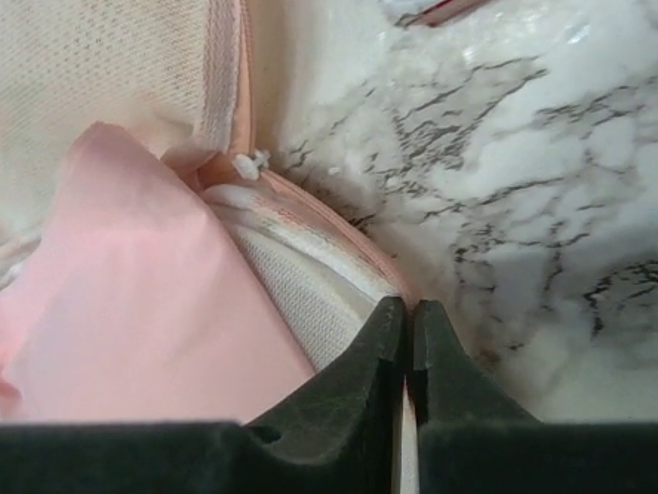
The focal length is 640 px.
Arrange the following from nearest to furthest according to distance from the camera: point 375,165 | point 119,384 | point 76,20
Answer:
point 375,165
point 76,20
point 119,384

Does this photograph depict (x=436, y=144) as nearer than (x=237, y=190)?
Yes

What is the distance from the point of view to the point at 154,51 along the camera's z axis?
0.18m

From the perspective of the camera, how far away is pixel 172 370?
7.68 inches

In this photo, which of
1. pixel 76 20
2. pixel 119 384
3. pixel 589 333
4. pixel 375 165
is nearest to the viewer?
pixel 589 333

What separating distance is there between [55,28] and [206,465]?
0.18 meters

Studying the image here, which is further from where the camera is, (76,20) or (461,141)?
(76,20)

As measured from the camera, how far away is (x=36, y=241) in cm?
24.5

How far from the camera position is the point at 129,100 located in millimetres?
186

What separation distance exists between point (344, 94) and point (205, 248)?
54mm

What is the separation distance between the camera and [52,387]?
9.24 inches

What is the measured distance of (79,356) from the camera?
21.8 cm

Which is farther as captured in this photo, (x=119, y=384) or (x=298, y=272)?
(x=119, y=384)

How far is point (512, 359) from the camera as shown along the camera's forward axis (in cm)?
15.3

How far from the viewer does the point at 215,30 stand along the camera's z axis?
0.16 m

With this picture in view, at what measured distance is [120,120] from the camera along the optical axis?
7.50 inches

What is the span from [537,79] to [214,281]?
0.323 ft

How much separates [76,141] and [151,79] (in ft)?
0.09

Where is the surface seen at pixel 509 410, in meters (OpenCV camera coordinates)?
(0.023, 0.021, 0.080)

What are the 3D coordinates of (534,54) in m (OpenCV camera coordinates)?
(0.041, -0.038, 0.122)

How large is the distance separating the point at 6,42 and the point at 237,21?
8.5 cm

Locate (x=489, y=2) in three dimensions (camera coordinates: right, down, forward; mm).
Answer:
(32, -49, 124)

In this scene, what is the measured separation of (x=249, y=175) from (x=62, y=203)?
0.06 metres
